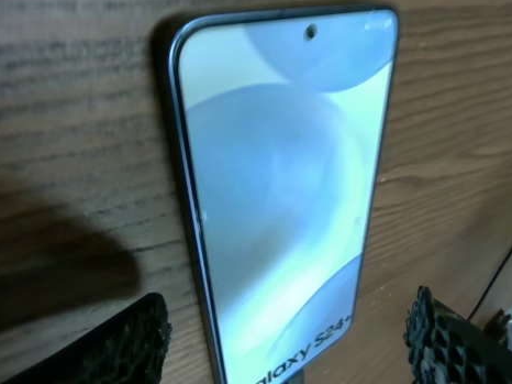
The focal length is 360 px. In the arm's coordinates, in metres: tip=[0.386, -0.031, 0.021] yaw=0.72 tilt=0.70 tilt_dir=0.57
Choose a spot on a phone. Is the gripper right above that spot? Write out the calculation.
Phone: at (274, 77)
Spot straight below the gripper: (243, 263)
Offset right in the picture ≈ 0.012 m
Offset up in the picture ≈ 0.055 m
Picture right, in the arm's axes = (cos(yaw), sin(yaw)) = (cos(0.72), sin(0.72)) = (0.752, 0.659)
Picture up, in the arm's axes = (-sin(yaw), cos(yaw)) = (-0.659, 0.752)
Move = offset right × picture right + offset up × picture up = 0.012 × (0.752, 0.659) + 0.055 × (-0.659, 0.752) = (-0.027, 0.049) m
Target = tip + move = (0.386, -0.031) + (-0.027, 0.049) = (0.359, 0.018) m
Distance to move = √((-0.027)² + 0.049²) = 0.056 m
Lined up (within 0.02 m)? 0.056 ≥ 0.02, so no
